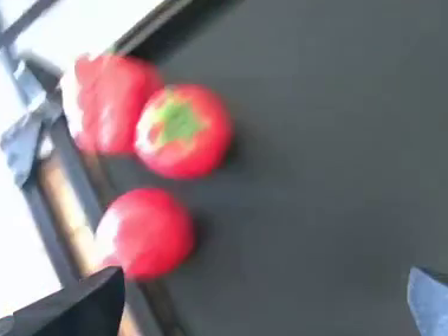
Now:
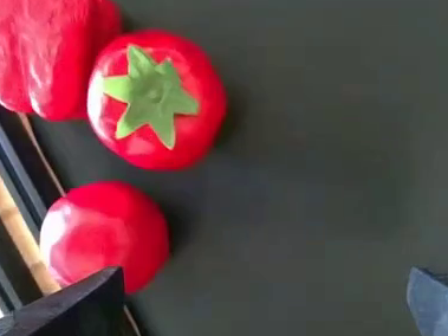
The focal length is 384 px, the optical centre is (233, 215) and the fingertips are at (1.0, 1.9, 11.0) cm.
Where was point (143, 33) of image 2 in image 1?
[177, 85]
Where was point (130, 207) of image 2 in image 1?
[163, 208]
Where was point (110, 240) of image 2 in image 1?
[149, 232]
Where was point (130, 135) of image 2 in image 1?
[164, 147]
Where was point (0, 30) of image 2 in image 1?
[88, 91]
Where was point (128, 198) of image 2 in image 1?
[162, 203]
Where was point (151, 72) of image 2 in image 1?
[180, 105]
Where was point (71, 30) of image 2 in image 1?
[130, 89]
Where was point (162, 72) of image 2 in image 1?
[187, 106]
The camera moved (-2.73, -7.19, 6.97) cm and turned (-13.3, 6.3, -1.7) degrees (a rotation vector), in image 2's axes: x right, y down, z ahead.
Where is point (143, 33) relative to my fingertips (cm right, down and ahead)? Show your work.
In image 1: (177, 85)
Lens distortion: small
Without the rotation = (177, 85) rotated by (13.3, -6.3, 1.7) degrees = (129, -32)
Parallax in y = -32 - 33 = -65 px
Pixels from centre = -32 - 215 = -247 px
Depth = (focal length * move down - pixels from centre * move ahead) / parallax = (384 * (-7.19) - (-247) * 6.97) / (-65) = (-2760.96 - (-1721.59)) / (-65) = -1039.37 / (-65) = 16.0 cm
Right of the camera = (x - centre x) * depth / focal length = (143 - 233) * 16.0 / 384 = -3.8 cm
Down from the camera = (y - centre y) * depth / focal length = (33 - 215) * 16.0 / 384 = -7.6 cm
Offset = (right, down, depth) - fingertips = (-3.8, -7.6, 16.0) - (1.0, 1.9, 11.0) = (-4.8, -9.5, 5.0) cm
Between the fingers? no
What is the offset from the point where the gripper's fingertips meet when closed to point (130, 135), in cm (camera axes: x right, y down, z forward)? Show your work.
In image 1: (164, 147)
Lens distortion: small
Without the rotation = (164, 147) rotated by (13.3, -6.3, 1.7) degrees = (116, 43)
Parallax in y = 43 - 135 = -92 px
Pixels from centre = 43 - 215 = -172 px
Depth = (focal length * move down - pixels from centre * move ahead) / parallax = (384 * (-7.19) - (-172) * 6.97) / (-92) = (-2760.96 - (-1198.84)) / (-92) = -1562.12 / (-92) = 17.0 cm
Right of the camera = (x - centre x) * depth / focal length = (130 - 233) * 17.0 / 384 = -4.6 cm
Down from the camera = (y - centre y) * depth / focal length = (135 - 215) * 17.0 / 384 = -3.5 cm
Offset = (right, down, depth) - fingertips = (-4.6, -3.5, 17.0) - (1.0, 1.9, 11.0) = (-5.6, -5.4, 6.0) cm
Between the fingers? no
